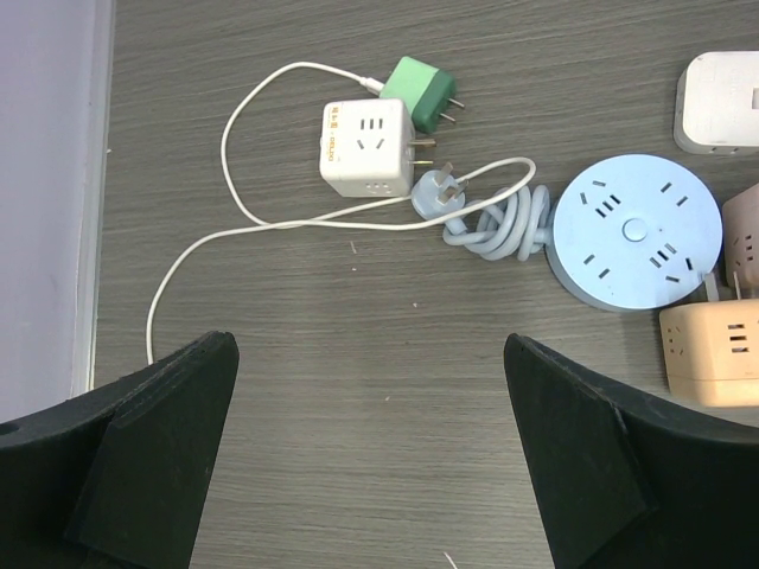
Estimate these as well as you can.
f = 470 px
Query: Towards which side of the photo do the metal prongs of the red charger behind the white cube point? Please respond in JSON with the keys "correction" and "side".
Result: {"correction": "The charger is green, not red.", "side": "right"}
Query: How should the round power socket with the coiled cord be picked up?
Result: It should be grasped by its round body rather than lifted by its cord.
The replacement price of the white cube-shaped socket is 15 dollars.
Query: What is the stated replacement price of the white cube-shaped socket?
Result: The stated replacement price is 15 dollars.
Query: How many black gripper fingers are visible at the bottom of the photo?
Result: Two fingers
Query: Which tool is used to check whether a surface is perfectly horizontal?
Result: A spirit level
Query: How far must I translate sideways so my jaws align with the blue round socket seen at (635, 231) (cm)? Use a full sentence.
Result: The lateral shift required before the jaws line up with the blue round socket seen at (635, 231) is 16.4 centimeters to the right.
